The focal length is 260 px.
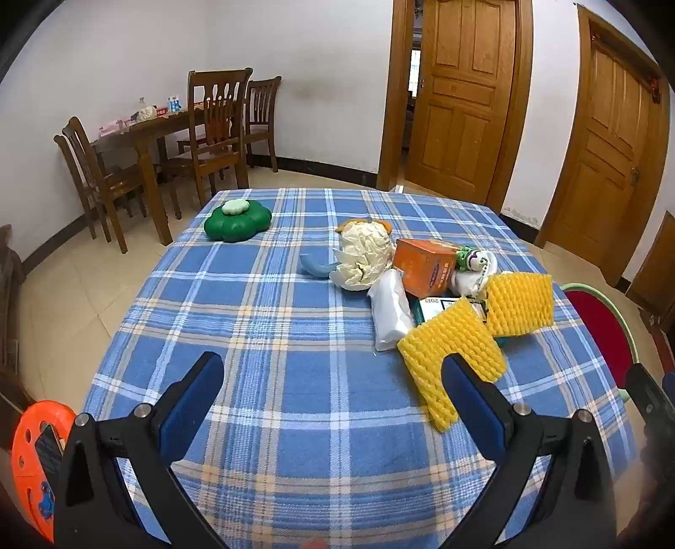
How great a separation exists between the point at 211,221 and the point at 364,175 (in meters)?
1.87

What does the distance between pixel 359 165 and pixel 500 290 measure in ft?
6.51

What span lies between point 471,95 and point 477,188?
76.5 cm

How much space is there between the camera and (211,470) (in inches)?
4.81

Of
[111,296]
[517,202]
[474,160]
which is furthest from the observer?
[474,160]

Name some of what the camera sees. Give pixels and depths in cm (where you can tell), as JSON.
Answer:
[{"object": "orange cable reel", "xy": [34, 465]}, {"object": "orange box", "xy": [424, 265], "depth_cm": 21.9}, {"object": "green flower-shaped container", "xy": [237, 220], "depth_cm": 31.7}, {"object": "white plastic packet", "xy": [390, 314], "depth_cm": 20.2}, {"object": "flat green-white box", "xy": [435, 305], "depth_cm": 22.2}, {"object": "blue plaid table", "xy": [274, 330], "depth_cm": 22.0}]

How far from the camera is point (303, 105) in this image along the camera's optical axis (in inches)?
71.05

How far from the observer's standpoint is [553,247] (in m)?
1.52

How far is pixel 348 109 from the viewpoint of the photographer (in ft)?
5.52

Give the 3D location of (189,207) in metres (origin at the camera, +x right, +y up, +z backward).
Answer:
(-1.088, 0.536, -1.683)

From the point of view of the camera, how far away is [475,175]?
1717 millimetres

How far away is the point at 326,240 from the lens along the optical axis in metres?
0.33

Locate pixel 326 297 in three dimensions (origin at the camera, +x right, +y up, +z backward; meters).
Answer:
(-0.008, -0.017, -0.254)

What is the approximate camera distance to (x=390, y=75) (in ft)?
4.48

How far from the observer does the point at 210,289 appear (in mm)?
253

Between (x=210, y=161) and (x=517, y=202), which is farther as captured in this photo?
(x=517, y=202)

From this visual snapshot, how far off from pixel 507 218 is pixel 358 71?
1.54 metres

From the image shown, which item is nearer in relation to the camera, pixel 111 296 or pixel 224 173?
pixel 111 296
